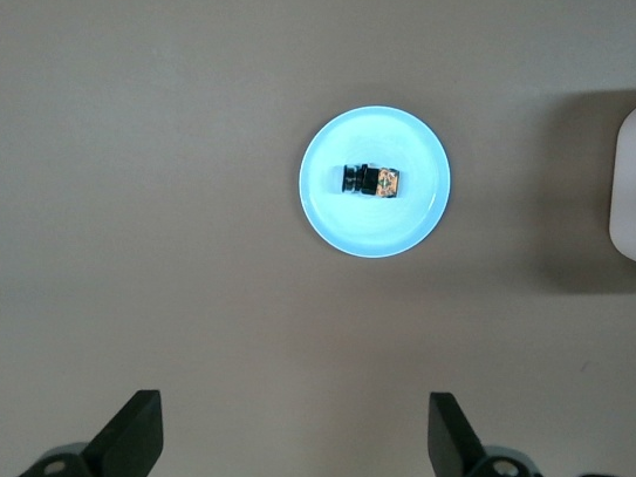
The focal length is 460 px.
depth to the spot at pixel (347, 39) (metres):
0.550
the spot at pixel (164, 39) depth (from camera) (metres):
0.557
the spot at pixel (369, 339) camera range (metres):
0.618
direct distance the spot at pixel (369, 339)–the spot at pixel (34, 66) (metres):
0.554
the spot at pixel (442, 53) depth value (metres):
0.549
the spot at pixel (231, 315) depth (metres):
0.619
